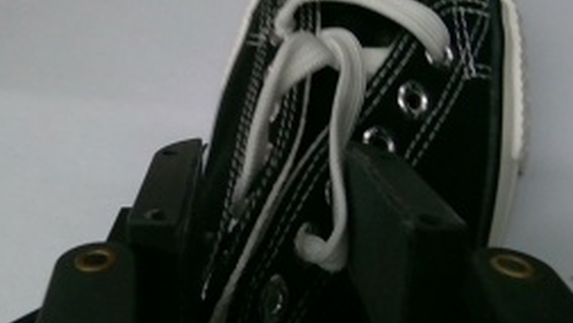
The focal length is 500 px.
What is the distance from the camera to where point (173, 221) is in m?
0.08

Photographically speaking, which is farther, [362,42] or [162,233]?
[362,42]

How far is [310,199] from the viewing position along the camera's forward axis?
0.10 metres

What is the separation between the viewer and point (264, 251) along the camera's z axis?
0.319 feet

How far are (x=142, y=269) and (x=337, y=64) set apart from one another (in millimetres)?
60

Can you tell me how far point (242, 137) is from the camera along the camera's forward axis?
0.11 metres

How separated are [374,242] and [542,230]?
99mm

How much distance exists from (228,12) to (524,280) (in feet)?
0.57

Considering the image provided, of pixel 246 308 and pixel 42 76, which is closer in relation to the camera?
pixel 246 308

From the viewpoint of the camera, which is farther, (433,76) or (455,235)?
(433,76)

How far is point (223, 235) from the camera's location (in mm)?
98

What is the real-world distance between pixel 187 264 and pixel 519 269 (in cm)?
4.9

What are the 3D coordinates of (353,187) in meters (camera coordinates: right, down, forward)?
(0.012, 0.005, 0.095)

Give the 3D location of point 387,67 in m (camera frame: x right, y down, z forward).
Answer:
(0.021, -0.021, 0.110)

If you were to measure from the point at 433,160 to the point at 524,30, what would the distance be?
109 millimetres

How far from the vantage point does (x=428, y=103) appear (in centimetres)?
10.8

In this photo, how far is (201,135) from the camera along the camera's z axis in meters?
0.19

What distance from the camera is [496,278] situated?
70mm

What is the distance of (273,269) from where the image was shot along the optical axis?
0.10m

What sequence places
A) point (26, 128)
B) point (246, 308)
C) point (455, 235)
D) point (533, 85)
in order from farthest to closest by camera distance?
1. point (26, 128)
2. point (533, 85)
3. point (246, 308)
4. point (455, 235)

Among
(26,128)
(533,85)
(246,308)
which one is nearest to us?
(246,308)

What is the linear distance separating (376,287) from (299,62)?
0.168 ft

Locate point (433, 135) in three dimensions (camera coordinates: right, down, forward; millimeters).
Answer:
(30, -5, 106)
